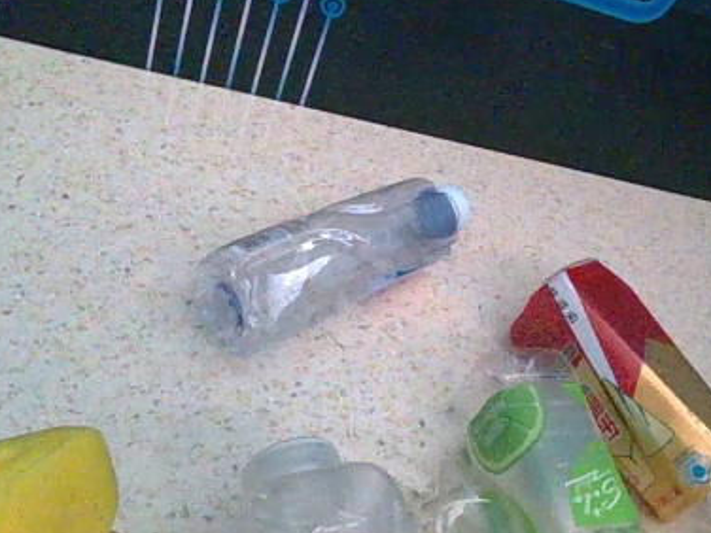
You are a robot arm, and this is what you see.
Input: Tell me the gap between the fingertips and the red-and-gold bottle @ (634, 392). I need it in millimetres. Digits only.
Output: 314
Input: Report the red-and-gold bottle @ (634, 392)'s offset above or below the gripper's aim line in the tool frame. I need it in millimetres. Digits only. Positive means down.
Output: 193
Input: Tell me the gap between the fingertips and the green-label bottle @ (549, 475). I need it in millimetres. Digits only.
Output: 254
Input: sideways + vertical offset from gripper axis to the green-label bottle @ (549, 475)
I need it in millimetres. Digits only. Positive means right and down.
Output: (34, 186)
